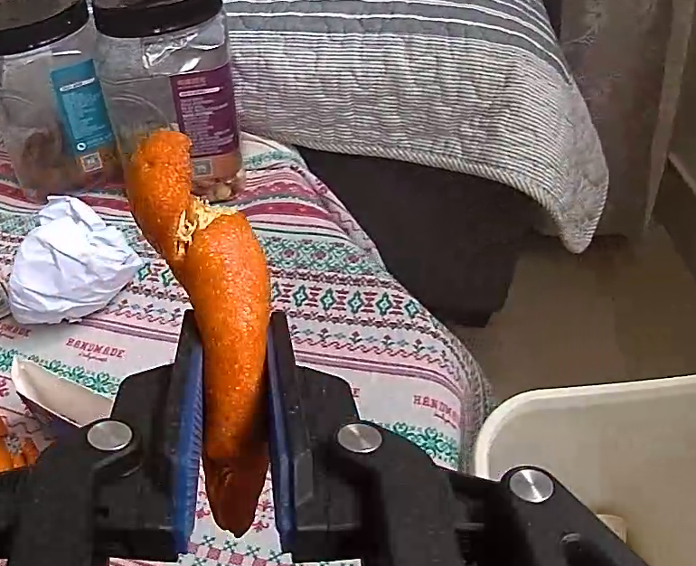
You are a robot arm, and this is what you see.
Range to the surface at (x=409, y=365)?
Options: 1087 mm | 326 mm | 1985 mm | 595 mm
326 mm
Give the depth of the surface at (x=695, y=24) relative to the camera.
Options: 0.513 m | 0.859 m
0.513 m
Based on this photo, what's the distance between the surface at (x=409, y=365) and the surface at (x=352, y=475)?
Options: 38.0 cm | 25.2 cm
25.2 cm
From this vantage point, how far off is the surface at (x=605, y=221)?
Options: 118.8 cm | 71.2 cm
71.2 cm
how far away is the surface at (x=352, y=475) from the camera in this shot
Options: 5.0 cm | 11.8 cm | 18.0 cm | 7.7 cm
7.7 cm
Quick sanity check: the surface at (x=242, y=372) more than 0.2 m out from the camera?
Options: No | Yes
No
